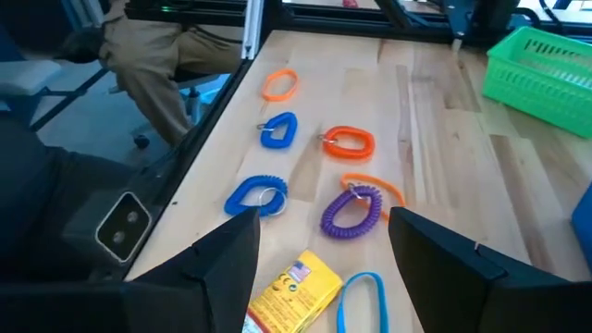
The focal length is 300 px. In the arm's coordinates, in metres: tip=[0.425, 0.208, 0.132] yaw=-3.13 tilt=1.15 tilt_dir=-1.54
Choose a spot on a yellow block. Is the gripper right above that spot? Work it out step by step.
Yellow block: pixel (296, 287)
Going straight down, the gripper lands: below the image
Offset right in the image ≈ -0.021 m
Offset up in the image ≈ 0.026 m
Image right, in the arm's axes = (cos(yaw), sin(yaw)) = (cos(-3.13), sin(-3.13)) = (-1.000, -0.012)
Image up, in the arm's axes = (-sin(yaw), cos(yaw)) = (0.012, -1.000)
Move = offset right × image right + offset up × image up = -0.021 × (-1.000, -0.012) + 0.026 × (0.012, -1.000) = (0.021, -0.026) m
New position = tip + move = (0.425, 0.208) + (0.021, -0.026) = (0.446, 0.182) m
Length of the move = √(0.021² + (-0.026)²) = 0.033 m
Lined up (within 0.02 m)? 0.033 ≥ 0.02, so no
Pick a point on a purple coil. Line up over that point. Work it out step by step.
Purple coil: pixel (351, 212)
Going straight down, the gripper lands: below the image
Offset right in the image ≈ 0.027 m
Offset up in the image ≈ 0.099 m
Image right, in the arm's axes = (cos(yaw), sin(yaw)) = (cos(-3.13), sin(-3.13)) = (-1.000, -0.012)
Image up, in the arm's axes = (-sin(yaw), cos(yaw)) = (0.012, -1.000)
Move = offset right × image right + offset up × image up = 0.027 × (-1.000, -0.012) + 0.099 × (0.012, -1.000) = (-0.026, -0.099) m
New position = tip + move = (0.425, 0.208) + (-0.026, -0.099) = (0.399, 0.109) m
Length of the move = √((-0.026)² + (-0.099)²) = 0.102 m
Lined up before moving (within 0.02 m)? 0.102 ≥ 0.02, so no
